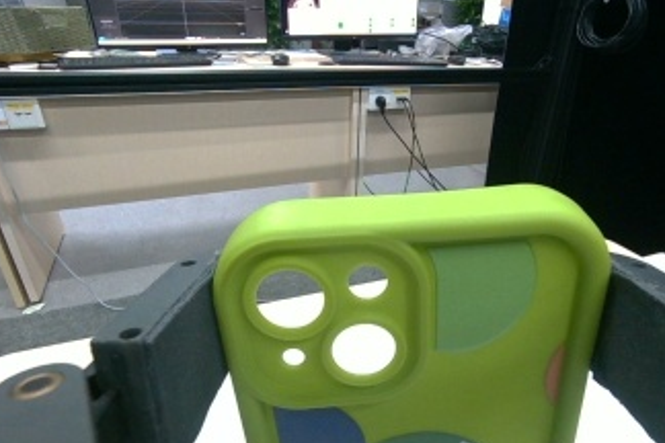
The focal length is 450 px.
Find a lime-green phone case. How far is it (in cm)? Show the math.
Position in the image: (413, 388)
Opposite edges: (222, 336), (594, 336)
Span in the image = 594 − 222 = 372 px
Physical span ≈ 7.4 cm
Depth = focal length × physical span / span in the image = 450 × 7.4 / 372 = 9.0 cm
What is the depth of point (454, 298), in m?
0.09
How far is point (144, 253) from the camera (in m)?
1.89
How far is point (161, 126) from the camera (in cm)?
145.7
